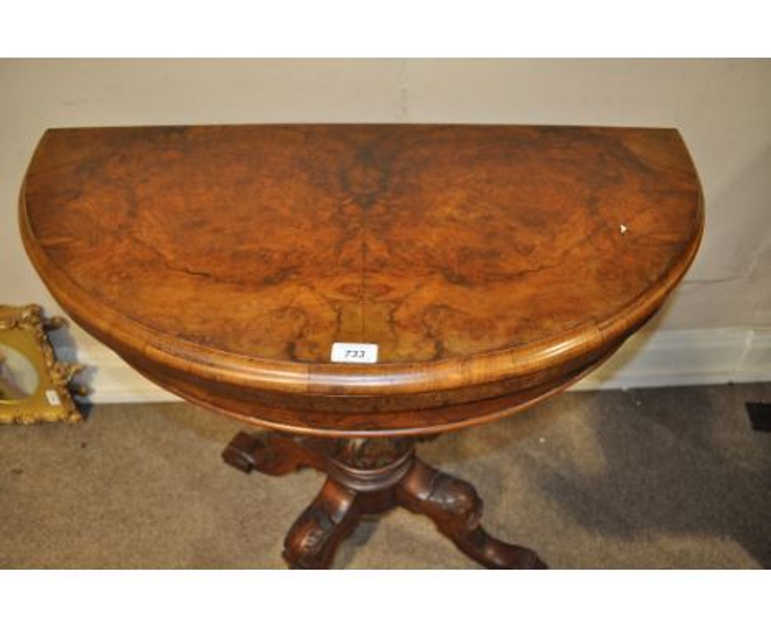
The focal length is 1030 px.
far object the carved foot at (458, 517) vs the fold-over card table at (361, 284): carved foot
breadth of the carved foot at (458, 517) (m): 0.1
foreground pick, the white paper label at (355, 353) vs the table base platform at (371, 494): white paper label
